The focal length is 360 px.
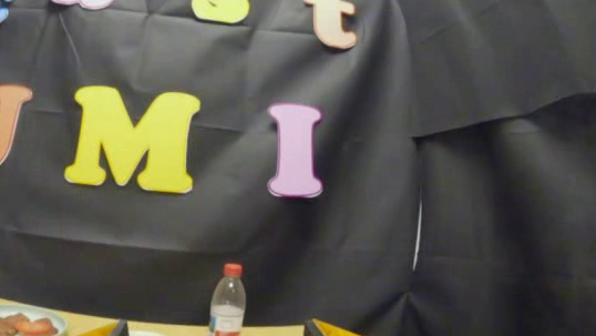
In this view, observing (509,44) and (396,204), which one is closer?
(509,44)

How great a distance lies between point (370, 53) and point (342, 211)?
61.2 cm

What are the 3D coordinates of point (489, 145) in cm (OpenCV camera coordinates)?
(52.8, -6.6, 87.2)

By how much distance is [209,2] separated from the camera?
1.022 meters

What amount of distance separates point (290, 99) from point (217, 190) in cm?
38.7

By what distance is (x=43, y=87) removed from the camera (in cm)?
80.2

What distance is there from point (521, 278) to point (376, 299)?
19.31 inches

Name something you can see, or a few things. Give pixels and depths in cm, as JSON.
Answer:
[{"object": "red cap", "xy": [233, 271], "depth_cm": 60.4}]

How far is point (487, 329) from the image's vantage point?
73.9 cm

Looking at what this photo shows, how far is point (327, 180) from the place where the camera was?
3.552ft

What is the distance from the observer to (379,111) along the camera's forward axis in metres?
1.141

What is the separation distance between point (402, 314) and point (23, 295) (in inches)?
45.53

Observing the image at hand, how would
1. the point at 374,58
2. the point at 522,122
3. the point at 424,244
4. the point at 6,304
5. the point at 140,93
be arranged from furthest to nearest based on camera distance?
1. the point at 374,58
2. the point at 424,244
3. the point at 140,93
4. the point at 522,122
5. the point at 6,304

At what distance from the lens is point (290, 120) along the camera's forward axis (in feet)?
3.485

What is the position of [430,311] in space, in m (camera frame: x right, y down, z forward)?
(0.429, 0.495, 0.965)

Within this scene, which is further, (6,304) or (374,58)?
(374,58)

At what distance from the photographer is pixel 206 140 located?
97.8 centimetres

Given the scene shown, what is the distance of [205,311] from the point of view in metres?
0.901
